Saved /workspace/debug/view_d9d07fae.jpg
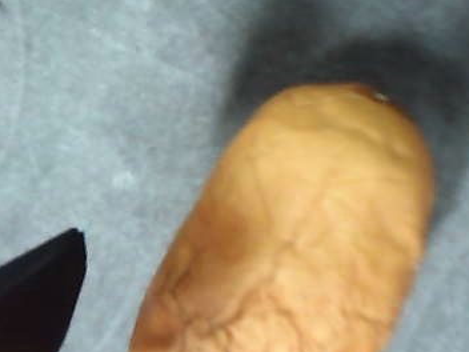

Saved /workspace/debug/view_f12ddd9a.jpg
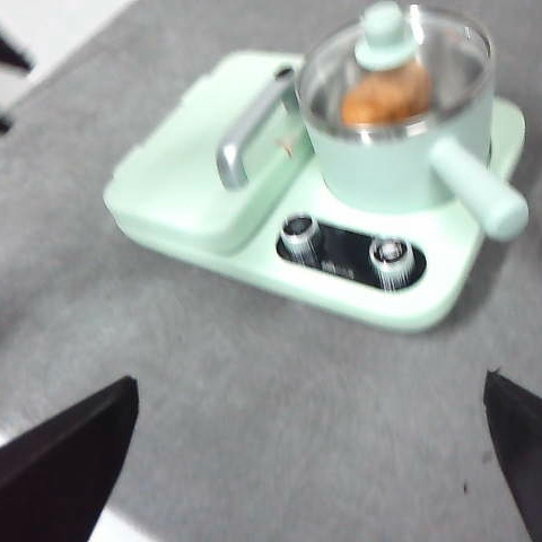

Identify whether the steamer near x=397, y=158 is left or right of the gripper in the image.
Right.
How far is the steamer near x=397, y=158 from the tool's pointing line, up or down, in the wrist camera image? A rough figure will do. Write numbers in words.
Up one centimetre.
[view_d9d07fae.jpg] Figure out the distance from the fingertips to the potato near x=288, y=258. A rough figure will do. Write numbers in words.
One centimetre.
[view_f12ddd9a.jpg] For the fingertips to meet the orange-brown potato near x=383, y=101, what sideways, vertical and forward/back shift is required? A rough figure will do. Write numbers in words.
Right six centimetres, up five centimetres and forward thirty-two centimetres.
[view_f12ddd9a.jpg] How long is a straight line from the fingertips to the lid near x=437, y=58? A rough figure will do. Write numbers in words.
Thirty-eight centimetres.
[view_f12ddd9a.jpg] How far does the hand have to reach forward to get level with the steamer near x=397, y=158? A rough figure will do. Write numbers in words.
Twenty-eight centimetres.
